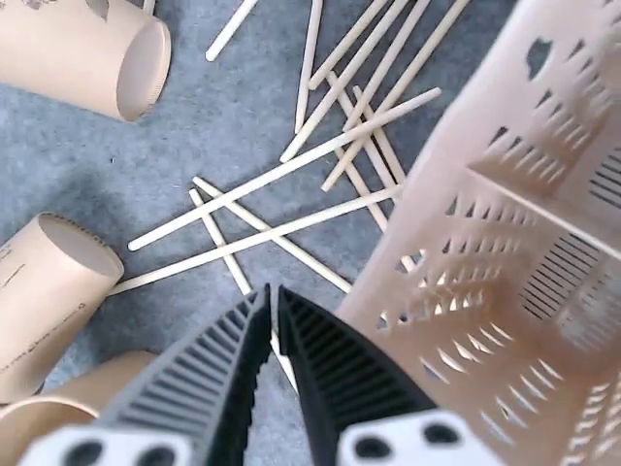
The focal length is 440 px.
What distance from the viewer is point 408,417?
82 mm

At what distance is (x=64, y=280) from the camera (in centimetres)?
21.8

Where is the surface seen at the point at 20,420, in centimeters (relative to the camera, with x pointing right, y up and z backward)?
(-14.0, -9.1, -21.2)

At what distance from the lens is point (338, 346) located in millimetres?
104

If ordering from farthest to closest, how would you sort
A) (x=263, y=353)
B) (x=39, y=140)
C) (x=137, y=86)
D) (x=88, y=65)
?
(x=39, y=140) → (x=137, y=86) → (x=88, y=65) → (x=263, y=353)

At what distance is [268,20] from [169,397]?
224 millimetres

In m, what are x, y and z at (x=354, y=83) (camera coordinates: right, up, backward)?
(0.025, 0.085, -0.248)

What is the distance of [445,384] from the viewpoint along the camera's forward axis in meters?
0.164

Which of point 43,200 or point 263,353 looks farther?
point 43,200

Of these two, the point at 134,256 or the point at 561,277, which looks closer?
the point at 561,277

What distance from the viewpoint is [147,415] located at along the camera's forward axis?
8.2 cm

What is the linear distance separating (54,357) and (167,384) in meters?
0.187

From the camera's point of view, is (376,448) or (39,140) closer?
(376,448)

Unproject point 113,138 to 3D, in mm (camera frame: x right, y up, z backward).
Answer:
(-117, 57, -262)

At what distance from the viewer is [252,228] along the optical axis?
26.0 cm

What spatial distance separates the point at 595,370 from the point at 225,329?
0.677ft

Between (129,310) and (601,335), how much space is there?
26.4 cm

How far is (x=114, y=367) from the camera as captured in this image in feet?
0.790

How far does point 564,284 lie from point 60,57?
270 mm

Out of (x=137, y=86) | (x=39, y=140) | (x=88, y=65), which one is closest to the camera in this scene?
(x=88, y=65)

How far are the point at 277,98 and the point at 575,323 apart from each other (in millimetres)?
203

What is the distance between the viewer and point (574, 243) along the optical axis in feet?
0.750

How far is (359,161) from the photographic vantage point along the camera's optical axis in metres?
0.252
